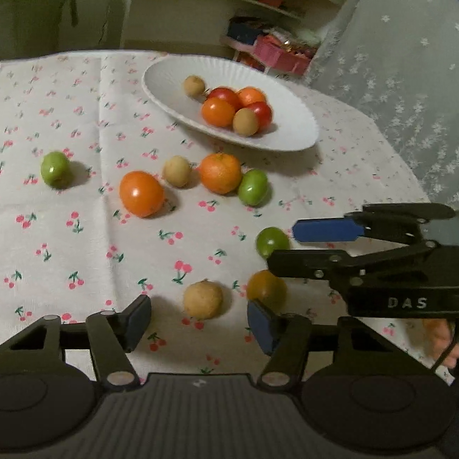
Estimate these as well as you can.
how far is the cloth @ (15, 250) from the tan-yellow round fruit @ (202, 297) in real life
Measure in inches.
Approximately 5.4 in.

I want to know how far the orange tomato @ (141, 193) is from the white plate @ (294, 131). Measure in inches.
Approximately 7.9 in.

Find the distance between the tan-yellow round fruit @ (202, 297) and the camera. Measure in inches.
Approximately 6.2 in.

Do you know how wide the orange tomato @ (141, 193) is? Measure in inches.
Approximately 1.2 in.

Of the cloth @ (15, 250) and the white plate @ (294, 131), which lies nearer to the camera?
The cloth.

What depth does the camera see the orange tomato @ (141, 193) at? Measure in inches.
Approximately 7.2 in.

